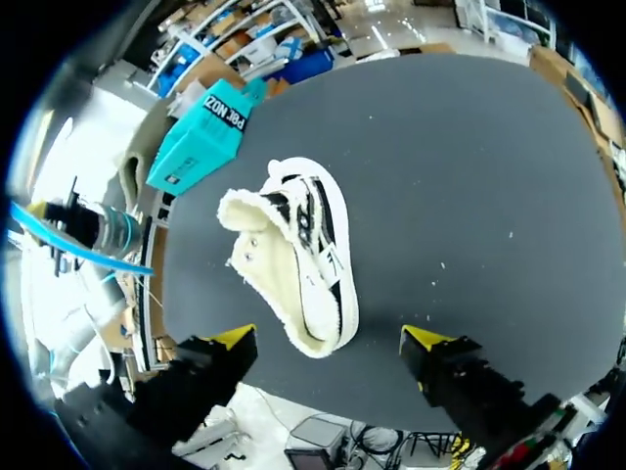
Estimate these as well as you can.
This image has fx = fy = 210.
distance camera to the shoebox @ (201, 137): 0.343 metres
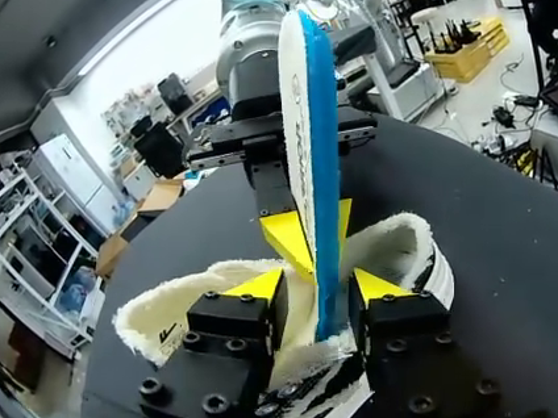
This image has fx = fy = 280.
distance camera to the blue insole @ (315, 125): 0.084 metres
